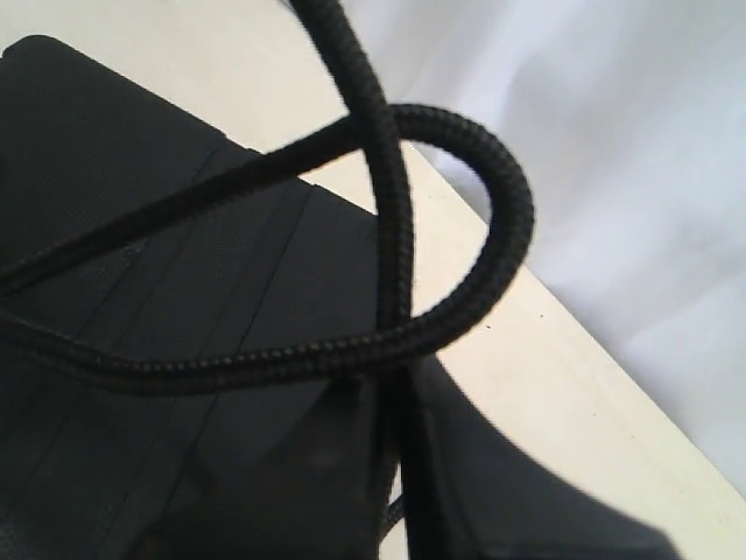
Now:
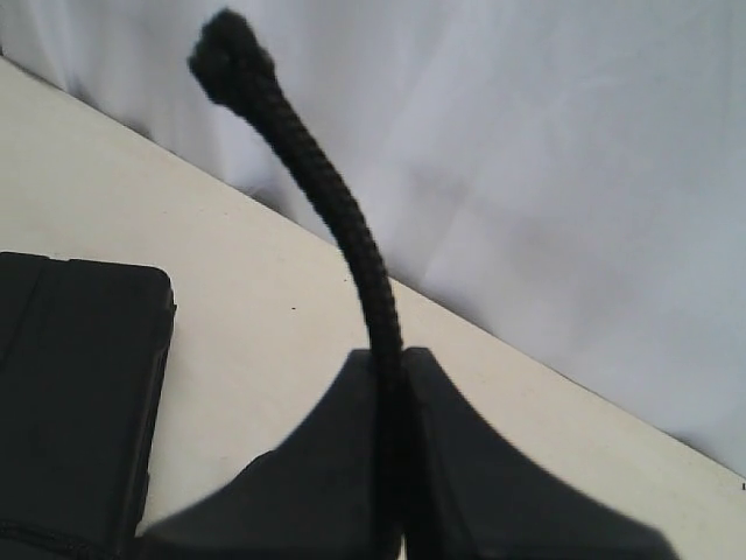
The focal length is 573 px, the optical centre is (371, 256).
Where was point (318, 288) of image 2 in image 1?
[512, 314]
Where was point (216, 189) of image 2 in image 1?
[419, 168]
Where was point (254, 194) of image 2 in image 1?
[456, 186]
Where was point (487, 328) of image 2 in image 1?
[683, 428]
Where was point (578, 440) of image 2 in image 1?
out of view
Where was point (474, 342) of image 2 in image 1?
[668, 439]
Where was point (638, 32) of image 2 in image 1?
out of view
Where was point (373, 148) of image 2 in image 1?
[645, 180]
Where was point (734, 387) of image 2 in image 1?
out of view
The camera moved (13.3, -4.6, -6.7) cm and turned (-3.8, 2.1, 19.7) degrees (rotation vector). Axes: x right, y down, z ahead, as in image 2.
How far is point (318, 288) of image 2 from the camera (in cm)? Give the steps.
Same point in image 1: (512, 314)
Lens distortion: small
With the camera's turn undone = (512, 314) rotated by (3.8, -2.1, -19.7) degrees = (495, 229)
Shift in x = 495 − 318 = 177 px
Pixels from centre = 495 − 371 = 124 px
Depth = (focal length × move right − pixels from centre × move ahead) ÷ shift = (573 × 13.3 − 124 × (-6.7)) ÷ 177 = (7620.9 − (-830.8)) ÷ 177 = 8451.7 ÷ 177 = 47.7 cm
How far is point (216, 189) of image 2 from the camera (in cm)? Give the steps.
Same point in image 1: (419, 168)
Lens distortion: small
With the camera's turn undone = (419, 168) rotated by (3.8, -2.1, -19.7) degrees = (359, 122)
Shift in x = 359 − 216 = 143 px
Pixels from centre = 359 − 371 = -12 px
Depth = (focal length × move right − pixels from centre × move ahead) ÷ shift = (573 × 13.3 − (-12) × (-6.7)) ÷ 143 = (7620.9 − 80.4) ÷ 143 = 7540.5 ÷ 143 = 52.7 cm
